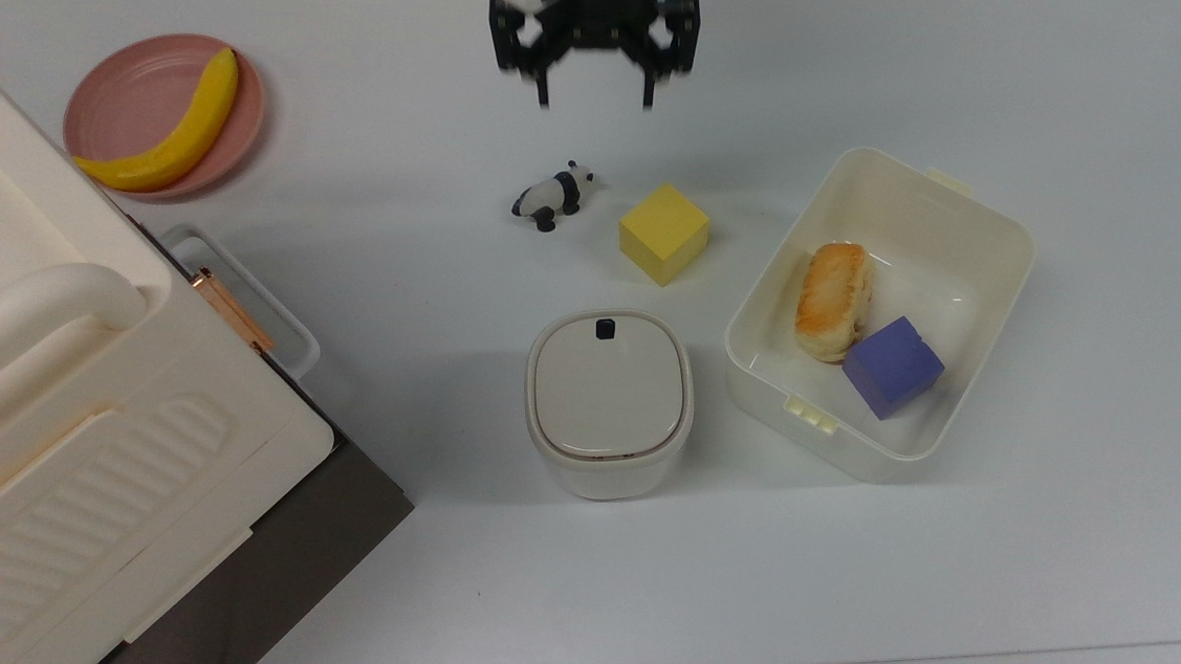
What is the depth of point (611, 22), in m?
0.597
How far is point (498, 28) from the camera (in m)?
0.632
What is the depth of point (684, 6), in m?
0.633
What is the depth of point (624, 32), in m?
0.631
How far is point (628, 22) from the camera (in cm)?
63.3
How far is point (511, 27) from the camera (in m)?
0.634
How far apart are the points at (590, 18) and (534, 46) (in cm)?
9.6
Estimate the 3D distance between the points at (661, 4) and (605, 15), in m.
0.058
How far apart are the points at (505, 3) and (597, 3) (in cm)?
7.9
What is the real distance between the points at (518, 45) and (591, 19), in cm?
9.8
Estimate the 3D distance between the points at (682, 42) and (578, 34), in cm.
7.4
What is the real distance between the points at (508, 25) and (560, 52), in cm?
4.0
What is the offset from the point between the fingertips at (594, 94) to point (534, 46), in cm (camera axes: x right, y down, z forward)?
-3.9, -2.5, -4.6
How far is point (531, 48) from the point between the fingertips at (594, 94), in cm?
6.7
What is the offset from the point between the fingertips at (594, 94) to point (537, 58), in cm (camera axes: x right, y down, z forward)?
-3.6, -1.4, -5.9
